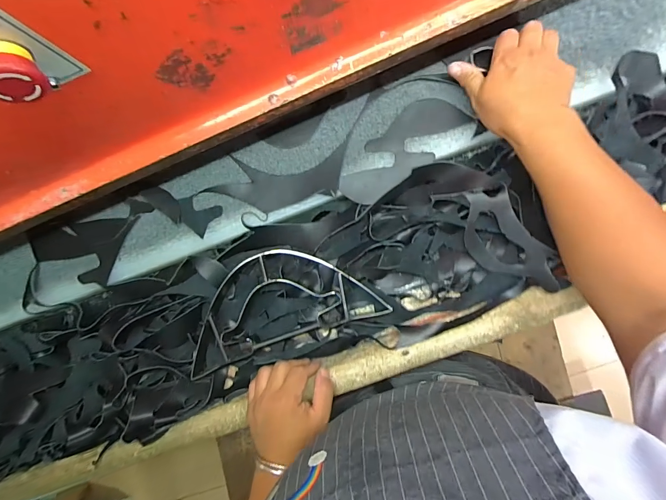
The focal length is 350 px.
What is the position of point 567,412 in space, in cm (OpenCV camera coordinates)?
(16.2, 11.2, 23.9)

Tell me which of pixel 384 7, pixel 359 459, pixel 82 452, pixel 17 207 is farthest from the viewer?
pixel 82 452

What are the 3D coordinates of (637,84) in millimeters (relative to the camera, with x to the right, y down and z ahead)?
(355, -193, 405)

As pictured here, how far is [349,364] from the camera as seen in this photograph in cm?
42.8

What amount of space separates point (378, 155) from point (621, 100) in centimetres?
27.2

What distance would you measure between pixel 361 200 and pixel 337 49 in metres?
0.17

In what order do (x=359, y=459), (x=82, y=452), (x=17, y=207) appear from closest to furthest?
(x=359, y=459) → (x=17, y=207) → (x=82, y=452)

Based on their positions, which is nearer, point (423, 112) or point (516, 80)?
point (516, 80)

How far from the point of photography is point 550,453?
0.21 meters

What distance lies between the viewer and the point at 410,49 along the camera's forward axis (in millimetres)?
373

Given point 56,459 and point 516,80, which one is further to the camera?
point 56,459

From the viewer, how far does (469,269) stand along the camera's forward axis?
1.399 feet

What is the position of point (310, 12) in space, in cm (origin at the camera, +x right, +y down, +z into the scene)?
(-2.0, -20.6, 30.1)

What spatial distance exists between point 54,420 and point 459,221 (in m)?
0.57

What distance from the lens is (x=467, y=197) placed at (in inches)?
16.14

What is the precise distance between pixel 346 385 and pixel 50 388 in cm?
39.2

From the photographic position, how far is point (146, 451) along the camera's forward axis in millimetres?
424

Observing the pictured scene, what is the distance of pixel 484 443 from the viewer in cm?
22.9

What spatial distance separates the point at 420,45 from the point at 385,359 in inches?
13.95

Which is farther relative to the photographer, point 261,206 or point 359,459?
point 261,206

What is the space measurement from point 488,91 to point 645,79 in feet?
0.66

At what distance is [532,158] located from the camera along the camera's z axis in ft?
1.13

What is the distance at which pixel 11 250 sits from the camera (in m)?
0.48
